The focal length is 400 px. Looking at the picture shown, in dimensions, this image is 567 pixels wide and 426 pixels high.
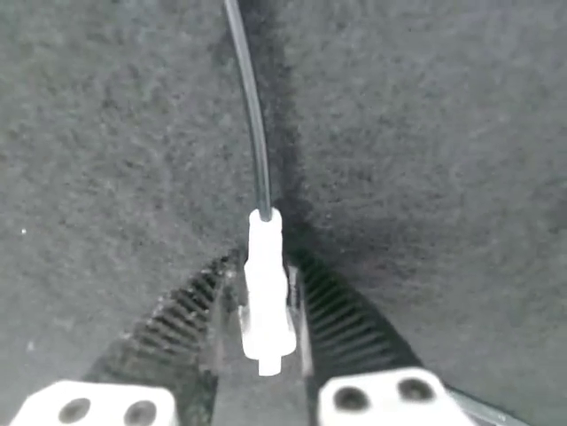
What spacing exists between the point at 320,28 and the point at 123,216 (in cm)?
7.1

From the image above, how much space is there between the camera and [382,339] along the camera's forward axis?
90mm

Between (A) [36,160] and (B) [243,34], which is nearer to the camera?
(B) [243,34]

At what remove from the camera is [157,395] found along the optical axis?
75 millimetres

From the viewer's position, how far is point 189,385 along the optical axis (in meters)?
0.08

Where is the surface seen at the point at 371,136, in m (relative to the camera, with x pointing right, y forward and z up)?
(0.020, 0.088, 0.015)

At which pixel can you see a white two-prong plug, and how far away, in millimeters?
(265, 302), 110 millimeters

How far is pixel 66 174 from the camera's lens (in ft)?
0.35

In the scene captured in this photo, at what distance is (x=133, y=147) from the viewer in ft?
0.32

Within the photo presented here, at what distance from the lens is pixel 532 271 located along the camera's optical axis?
102 millimetres

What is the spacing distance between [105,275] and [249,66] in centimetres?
8.3

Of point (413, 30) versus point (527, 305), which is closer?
point (413, 30)

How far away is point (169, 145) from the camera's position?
0.10 meters

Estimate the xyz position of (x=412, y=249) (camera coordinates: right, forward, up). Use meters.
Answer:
(0.035, 0.104, -0.011)

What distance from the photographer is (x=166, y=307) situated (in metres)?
0.10

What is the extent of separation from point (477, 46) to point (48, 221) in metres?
0.12

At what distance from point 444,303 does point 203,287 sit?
0.07 meters
